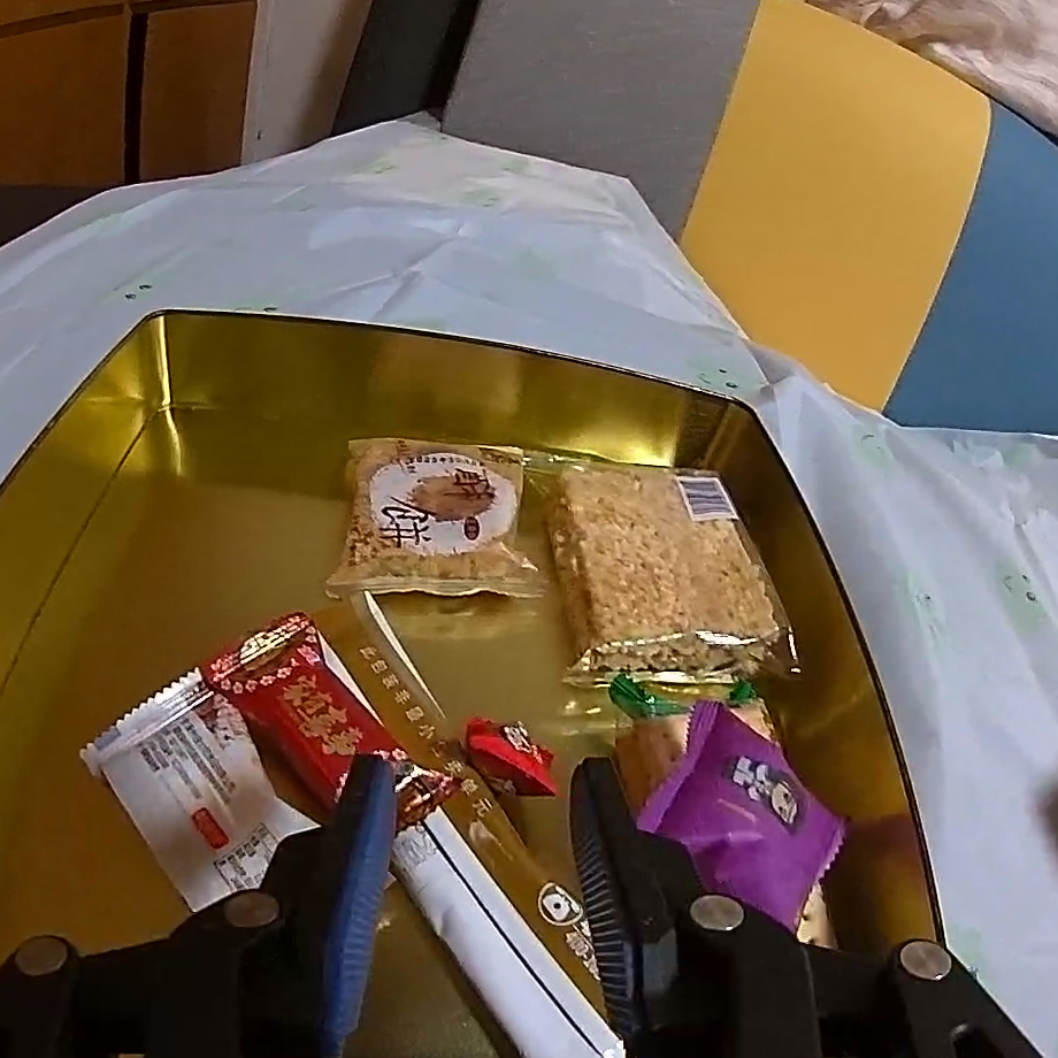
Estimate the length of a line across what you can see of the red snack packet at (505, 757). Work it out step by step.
Real span ≈ 2.4 cm
Edges: (466, 751), (551, 764)
Span in the image = √((551 - 466)² + (764 - 751)²) = 86 px
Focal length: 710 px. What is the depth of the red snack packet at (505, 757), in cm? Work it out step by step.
Distance from the camera = focal length · real span / span in the image = 710 · 2.4 / 86 = 19.8 cm
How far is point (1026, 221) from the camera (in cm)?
68.9
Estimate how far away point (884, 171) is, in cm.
72.7
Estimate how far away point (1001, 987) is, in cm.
18.0
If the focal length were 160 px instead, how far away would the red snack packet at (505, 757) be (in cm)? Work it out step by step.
Distance from the camera = focal length · real span / span in the image = 160 · 2.4 / 86 = 4.5 cm
